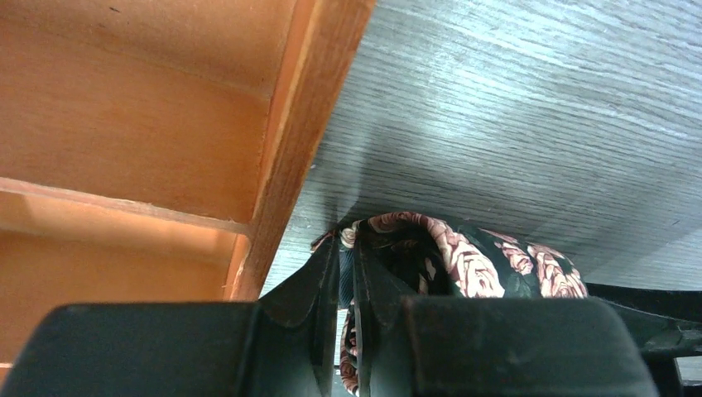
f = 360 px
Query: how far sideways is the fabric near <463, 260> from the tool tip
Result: Right 1.5 inches
